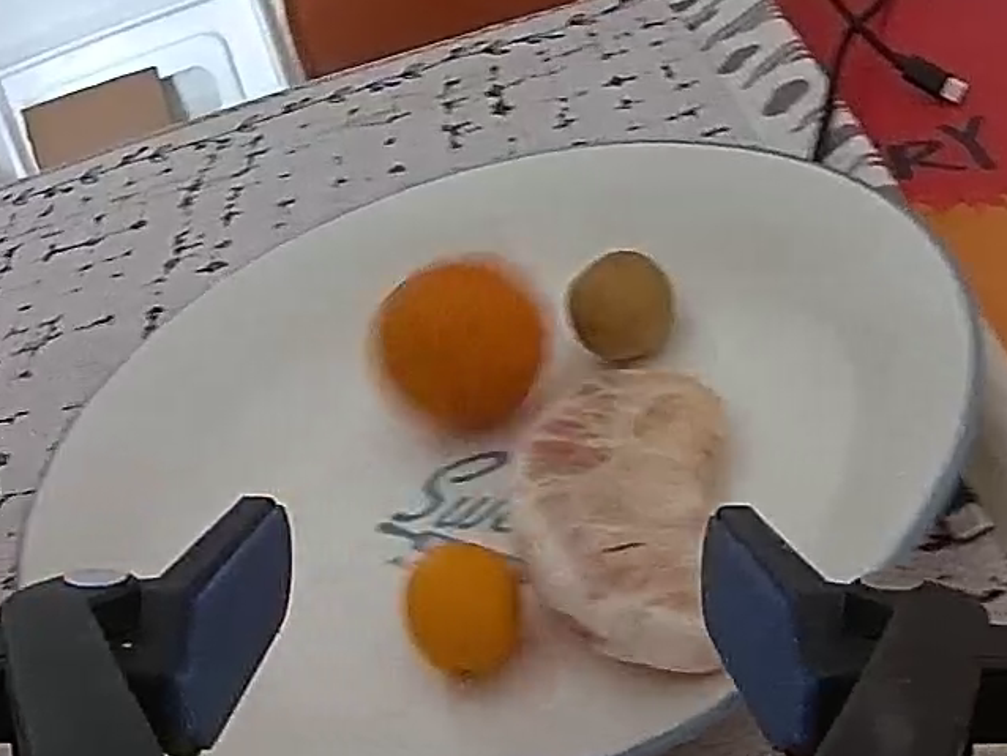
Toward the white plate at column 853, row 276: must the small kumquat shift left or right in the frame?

Right.

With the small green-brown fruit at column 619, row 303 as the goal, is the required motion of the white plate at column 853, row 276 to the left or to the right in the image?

Left.

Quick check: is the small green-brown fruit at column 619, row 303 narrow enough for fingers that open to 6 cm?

Yes.

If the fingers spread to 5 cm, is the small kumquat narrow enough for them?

Yes.

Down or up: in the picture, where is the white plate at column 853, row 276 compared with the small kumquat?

Up.

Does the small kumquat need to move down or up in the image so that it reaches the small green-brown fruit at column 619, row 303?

Up.

